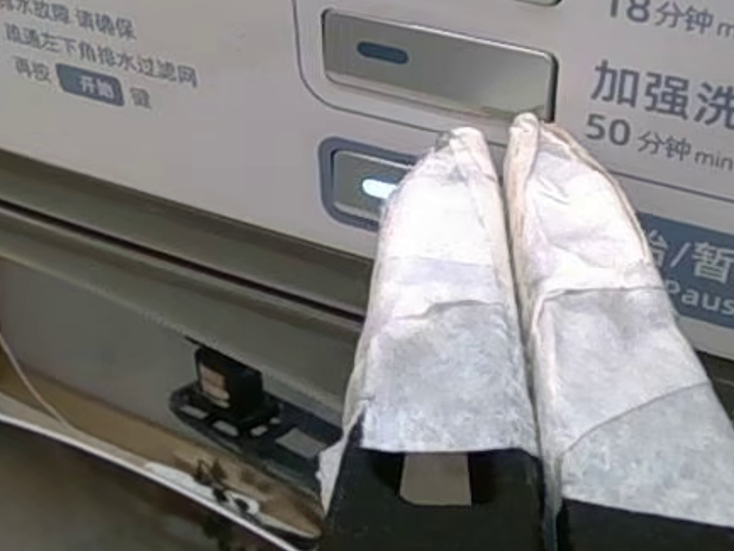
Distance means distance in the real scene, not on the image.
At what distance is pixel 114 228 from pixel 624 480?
0.392ft

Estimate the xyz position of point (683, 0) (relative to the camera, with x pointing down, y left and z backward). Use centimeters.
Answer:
(-3.1, -3.5, -11.9)

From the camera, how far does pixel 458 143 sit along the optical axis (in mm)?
135

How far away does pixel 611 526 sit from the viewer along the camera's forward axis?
0.081m

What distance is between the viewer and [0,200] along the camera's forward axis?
0.192m

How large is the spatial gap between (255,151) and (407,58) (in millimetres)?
32

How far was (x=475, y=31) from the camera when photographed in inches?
5.23

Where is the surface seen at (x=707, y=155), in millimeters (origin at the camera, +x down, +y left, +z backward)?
(-15, -41, -129)

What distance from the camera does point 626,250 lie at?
106 mm

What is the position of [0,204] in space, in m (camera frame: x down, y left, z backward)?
(-0.013, 0.063, -0.192)

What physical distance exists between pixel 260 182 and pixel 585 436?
0.288 ft

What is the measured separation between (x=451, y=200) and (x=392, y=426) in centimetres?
3.4

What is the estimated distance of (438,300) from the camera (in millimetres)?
102

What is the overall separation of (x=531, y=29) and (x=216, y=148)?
55 mm

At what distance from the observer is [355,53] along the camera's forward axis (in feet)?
0.468

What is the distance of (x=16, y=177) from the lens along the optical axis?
187 millimetres

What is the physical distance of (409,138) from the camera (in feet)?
0.481
